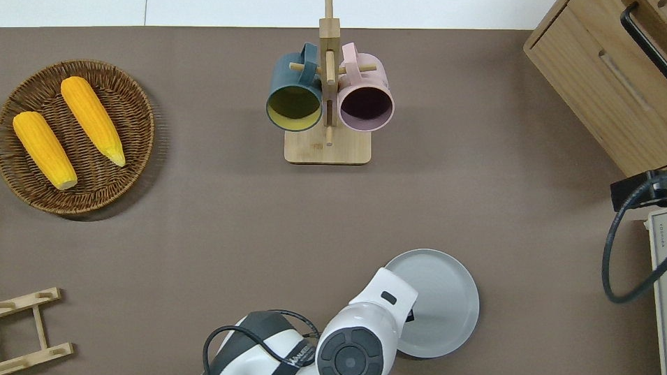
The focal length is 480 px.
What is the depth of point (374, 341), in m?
0.502
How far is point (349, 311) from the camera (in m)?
0.550
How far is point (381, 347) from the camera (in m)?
0.503
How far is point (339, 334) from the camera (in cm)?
50.2
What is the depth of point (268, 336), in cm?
55.3
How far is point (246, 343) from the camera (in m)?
0.542
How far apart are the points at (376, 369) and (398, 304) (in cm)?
15.2
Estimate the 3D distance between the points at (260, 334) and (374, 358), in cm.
13.8
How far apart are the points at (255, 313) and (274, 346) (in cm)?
5.1
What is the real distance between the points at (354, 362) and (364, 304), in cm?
12.7
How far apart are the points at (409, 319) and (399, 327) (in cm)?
12.8
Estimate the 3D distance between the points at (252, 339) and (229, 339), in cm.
2.7
